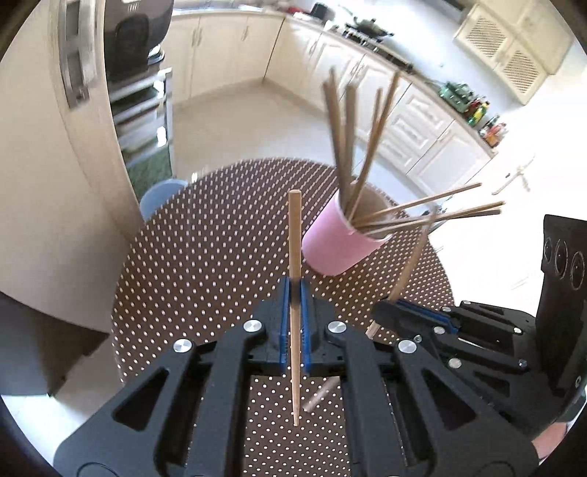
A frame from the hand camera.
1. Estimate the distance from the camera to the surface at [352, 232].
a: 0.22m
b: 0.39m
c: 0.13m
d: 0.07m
a
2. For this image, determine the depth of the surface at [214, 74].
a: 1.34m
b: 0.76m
a
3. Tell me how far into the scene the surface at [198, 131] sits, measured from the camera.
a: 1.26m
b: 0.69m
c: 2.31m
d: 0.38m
a
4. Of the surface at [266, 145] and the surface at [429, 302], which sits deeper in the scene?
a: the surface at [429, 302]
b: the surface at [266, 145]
b
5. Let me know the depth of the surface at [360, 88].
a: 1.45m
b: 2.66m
a
